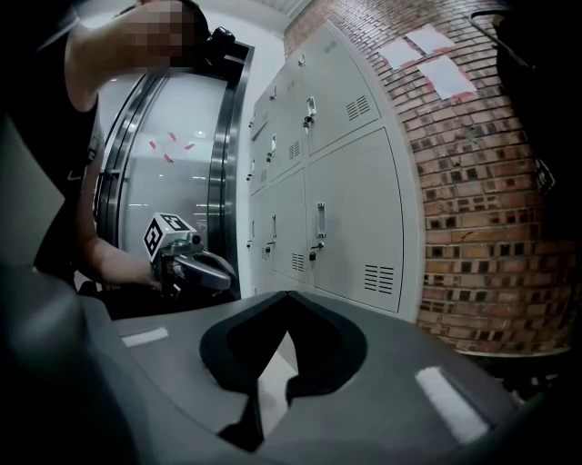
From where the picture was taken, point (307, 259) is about 0.465 meters away.
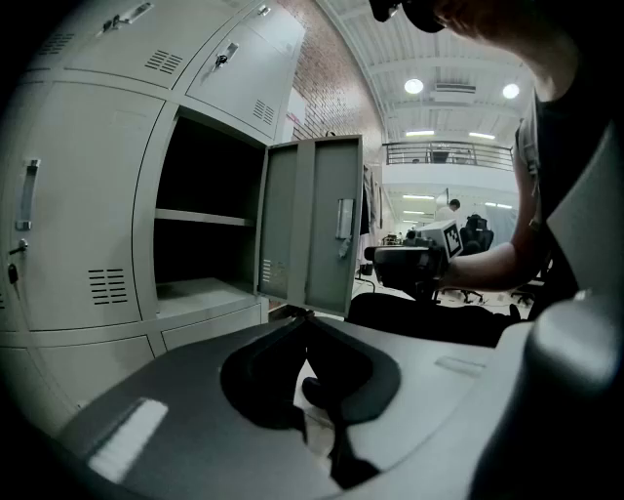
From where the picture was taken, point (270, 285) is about 0.405 meters away.
